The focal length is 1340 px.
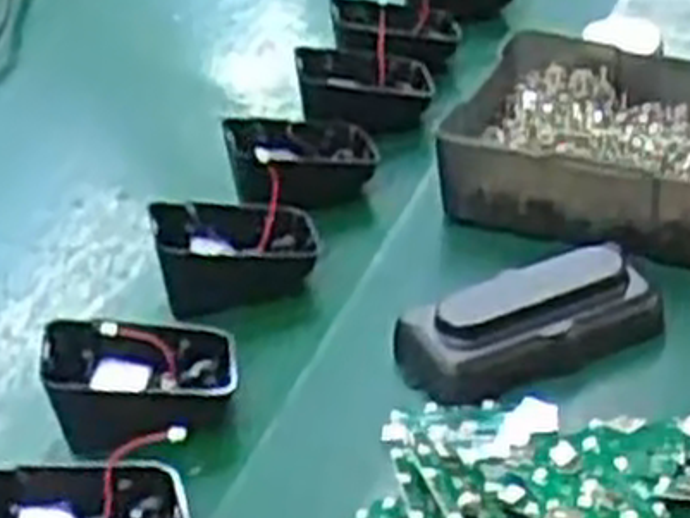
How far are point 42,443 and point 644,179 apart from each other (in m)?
0.266

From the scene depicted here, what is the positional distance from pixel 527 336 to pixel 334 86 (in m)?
0.223

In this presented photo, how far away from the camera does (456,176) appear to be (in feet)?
2.010

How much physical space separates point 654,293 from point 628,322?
1.9cm

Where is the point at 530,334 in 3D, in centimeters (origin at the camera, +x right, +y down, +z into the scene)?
(7.3, 3.0, 52.8)

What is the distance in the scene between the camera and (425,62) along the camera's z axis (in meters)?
0.749

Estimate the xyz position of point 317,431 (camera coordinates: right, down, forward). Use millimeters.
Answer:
(-10, 65, 518)

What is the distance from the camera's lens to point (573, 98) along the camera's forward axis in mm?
671

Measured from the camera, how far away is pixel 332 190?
25.74 inches

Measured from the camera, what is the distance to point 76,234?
0.671 m

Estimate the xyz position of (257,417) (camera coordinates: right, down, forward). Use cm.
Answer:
(-3.4, 6.4, 55.2)

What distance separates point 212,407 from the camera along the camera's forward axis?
54.3cm

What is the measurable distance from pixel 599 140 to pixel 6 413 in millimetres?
295

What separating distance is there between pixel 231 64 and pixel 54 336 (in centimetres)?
30.3

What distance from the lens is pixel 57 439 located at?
0.547 m

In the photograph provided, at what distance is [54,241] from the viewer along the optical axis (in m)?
0.669

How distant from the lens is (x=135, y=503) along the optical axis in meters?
0.492

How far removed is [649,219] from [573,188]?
0.121 feet
